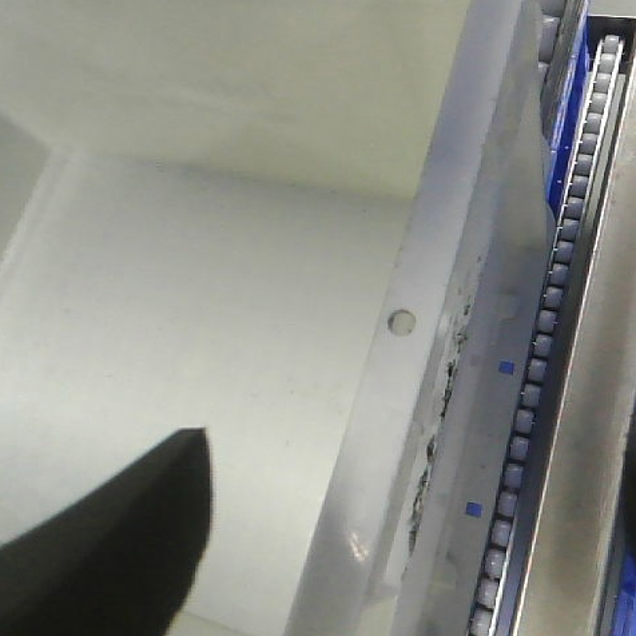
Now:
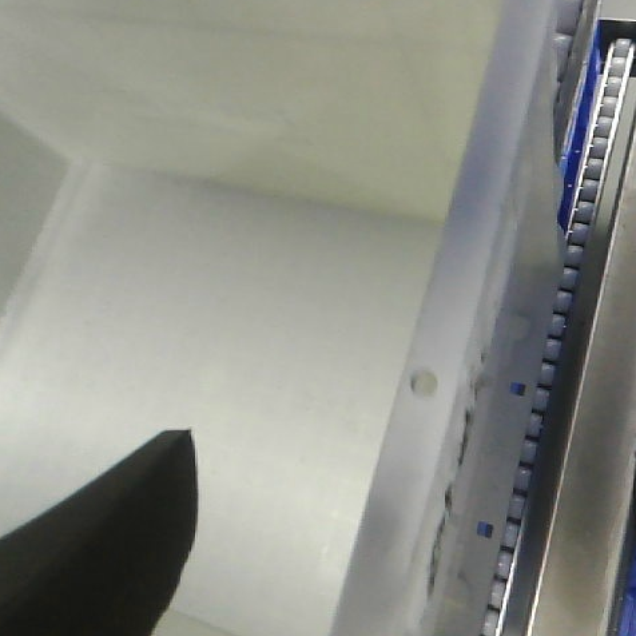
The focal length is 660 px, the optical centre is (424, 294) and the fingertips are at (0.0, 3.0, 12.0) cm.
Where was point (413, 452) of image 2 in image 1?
[390, 389]
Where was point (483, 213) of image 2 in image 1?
[461, 153]
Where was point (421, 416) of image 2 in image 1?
[399, 353]
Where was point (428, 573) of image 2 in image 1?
[409, 527]
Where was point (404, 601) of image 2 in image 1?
[381, 548]
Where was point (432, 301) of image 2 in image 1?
[408, 242]
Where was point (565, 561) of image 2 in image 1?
[555, 539]
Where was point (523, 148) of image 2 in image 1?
[503, 100]
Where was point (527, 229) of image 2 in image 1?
[511, 200]
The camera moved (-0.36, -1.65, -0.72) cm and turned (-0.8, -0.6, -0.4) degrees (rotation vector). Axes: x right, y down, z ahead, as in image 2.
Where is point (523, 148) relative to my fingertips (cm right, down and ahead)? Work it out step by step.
Same point in image 1: (503, 100)
Lens distortion: small
Without the rotation = (503, 100) rotated by (0.8, 0.6, 0.4) degrees = (512, 90)
Shift in y = 90 − 148 = -58 px
Pixels from centre = 90 − 294 = -204 px
Depth = (focal length × move down − pixels from centre × move ahead) / shift = (660 × (-1.65) − (-204) × (-0.72)) / (-58) = (-1089 − 146.88) / (-58) = -1235.88 / (-58) = 21.3 cm
Right of the camera = (x − centre x) × depth / focal length = (523 − 424) × 21.3 / 660 = 3.2 cm
Down from the camera = (y − centre y) × depth / focal length = (148 − 294) × 21.3 / 660 = -4.7 cm
From the fingertips = (right, down, depth) − fingertips = (3.2, -4.7, 21.3) − (0.0, 3.0, 12.0) = (3.2, -7.7, 9.3) cm
Between the fingers? no
